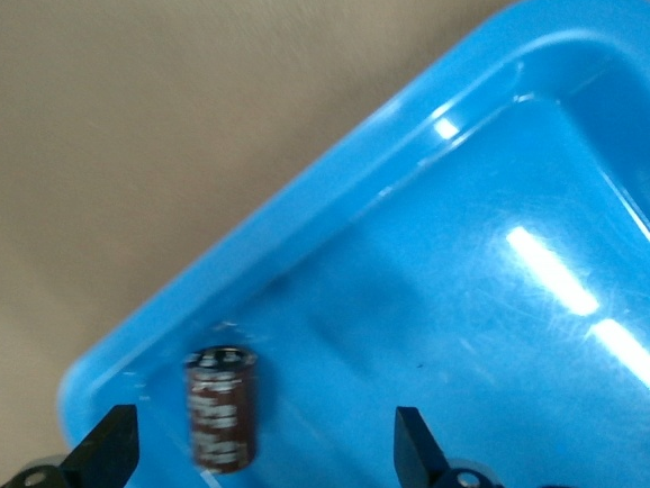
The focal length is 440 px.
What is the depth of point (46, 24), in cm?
18.3
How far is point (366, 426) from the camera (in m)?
0.189
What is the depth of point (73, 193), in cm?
19.9
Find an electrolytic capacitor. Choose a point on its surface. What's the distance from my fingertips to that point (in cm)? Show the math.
Where the fingertips would meet: pixel (266, 430), depth ≈ 16.4 cm
Electrolytic capacitor: pixel (220, 408), depth ≈ 16.9 cm
Ahead = object depth − fingertip depth = 16.9 − 16.4 = 0.5 cm
Right of the fingertips ≈ -1.8 cm
Down from the fingertips ≈ -0.7 cm
Total distance = √(ahead² + right² + down²) = √(0.5² + (-1.8)² + (-0.7)²) = 2.0 cm
